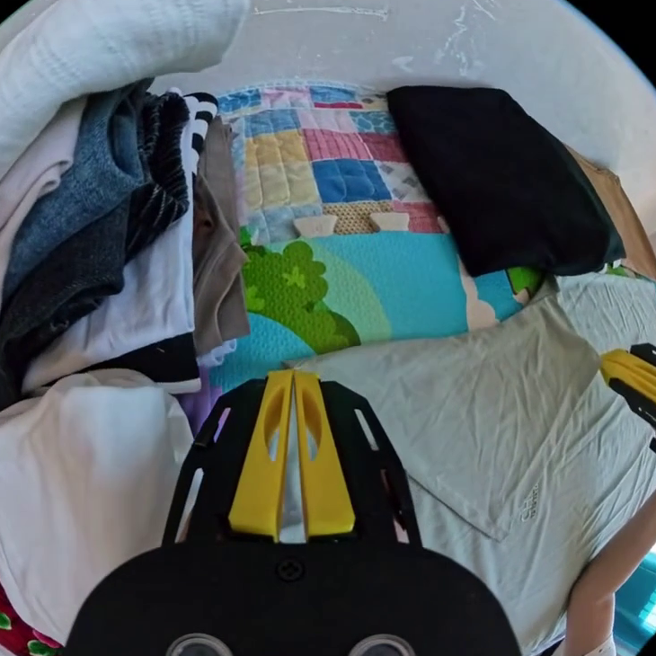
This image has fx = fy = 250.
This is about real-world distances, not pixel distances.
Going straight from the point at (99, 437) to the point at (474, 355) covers 41.9 centimetres.
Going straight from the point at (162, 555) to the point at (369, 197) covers 48.1 centimetres.
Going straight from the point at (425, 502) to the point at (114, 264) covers 43.7 centimetres.
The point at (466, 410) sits 31.7 centimetres from the camera.
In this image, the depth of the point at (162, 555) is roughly 3.4 centimetres.
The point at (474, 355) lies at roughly 33.4 centimetres from the camera.
